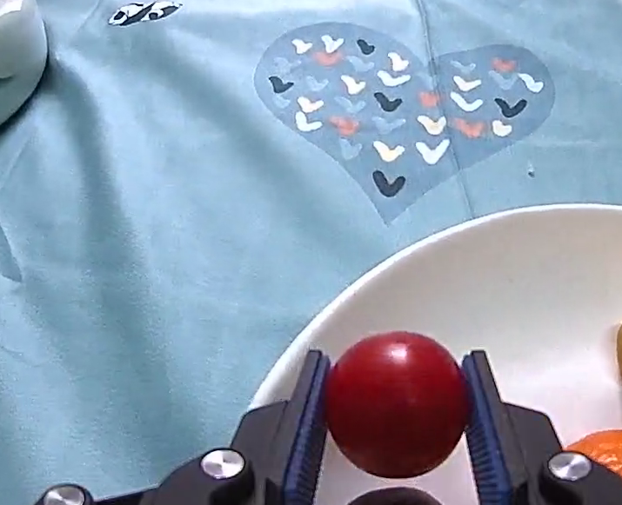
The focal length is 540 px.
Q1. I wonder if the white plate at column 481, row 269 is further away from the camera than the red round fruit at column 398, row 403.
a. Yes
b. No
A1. a

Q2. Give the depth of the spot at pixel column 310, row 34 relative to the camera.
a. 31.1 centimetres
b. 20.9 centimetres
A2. a

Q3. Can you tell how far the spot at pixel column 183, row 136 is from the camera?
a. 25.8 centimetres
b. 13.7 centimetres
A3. a

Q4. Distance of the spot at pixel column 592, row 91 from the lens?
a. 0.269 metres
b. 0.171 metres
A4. a

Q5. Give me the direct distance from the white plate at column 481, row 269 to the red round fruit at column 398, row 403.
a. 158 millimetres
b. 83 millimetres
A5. b

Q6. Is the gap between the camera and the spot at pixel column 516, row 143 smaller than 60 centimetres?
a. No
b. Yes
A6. b

